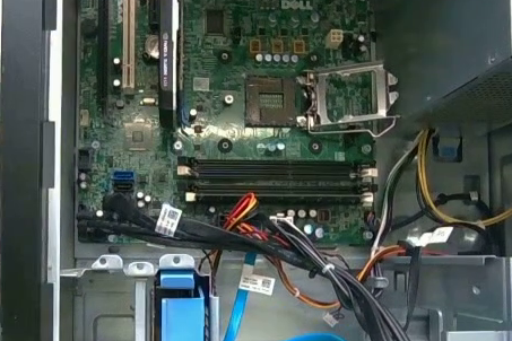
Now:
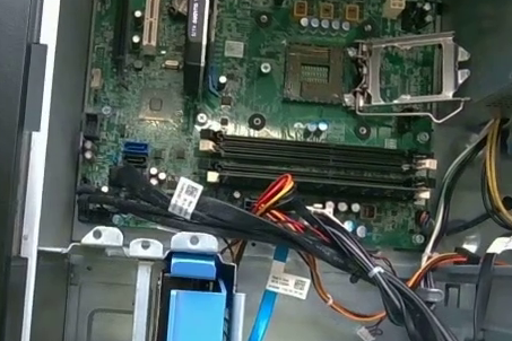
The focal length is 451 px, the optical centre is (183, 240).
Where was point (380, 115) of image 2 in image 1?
[329, 133]
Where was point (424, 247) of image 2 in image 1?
[372, 242]
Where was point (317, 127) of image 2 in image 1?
[276, 146]
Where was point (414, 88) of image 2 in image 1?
[356, 107]
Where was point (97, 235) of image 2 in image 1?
[103, 261]
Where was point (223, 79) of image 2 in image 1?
[193, 112]
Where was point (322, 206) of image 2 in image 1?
[284, 214]
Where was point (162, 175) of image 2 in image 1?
[147, 198]
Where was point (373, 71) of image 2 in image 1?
[320, 96]
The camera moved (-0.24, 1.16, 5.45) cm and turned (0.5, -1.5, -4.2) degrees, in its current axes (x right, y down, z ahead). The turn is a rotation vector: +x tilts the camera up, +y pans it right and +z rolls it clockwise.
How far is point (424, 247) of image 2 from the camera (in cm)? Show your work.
Match in image 1: (372, 242)
Lens distortion: small
Without the rotation = (372, 242) rotated by (-0.5, 1.5, 4.2) degrees = (385, 260)
Parallax in x = 385 - 424 = -39 px
Pixels from centre = 385 - 183 = 202 px
Depth = (focal length · move right - pixels from centre · move ahead) / parallax = (451 · (-0.24) - 202 · 5.45) / (-39) = (-108.24 - 1100.9) / (-39) = -1209.14 / (-39) = 31.0 cm
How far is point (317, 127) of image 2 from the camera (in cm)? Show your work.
Match in image 1: (276, 146)
Lens distortion: small
Without the rotation = (276, 146) rotated by (-0.5, 1.5, 4.2) degrees = (295, 157)
Parallax in y = 157 - 127 = 30 px
Pixels from centre = 157 - 240 = -83 px
Depth = (focal length · move down - pixels from centre · move ahead) / parallax = (451 · 1.16 - (-83) · 5.45) / 30 = (523.16 - (-452.35)) / 30 = 975.51 / 30 = 32.5 cm
